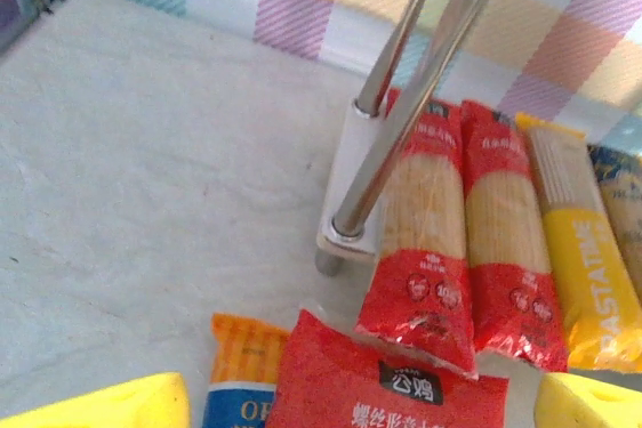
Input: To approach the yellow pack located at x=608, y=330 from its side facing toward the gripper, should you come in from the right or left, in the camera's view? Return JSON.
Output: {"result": "left"}
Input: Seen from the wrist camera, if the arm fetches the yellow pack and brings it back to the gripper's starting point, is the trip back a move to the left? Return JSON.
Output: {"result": "yes"}
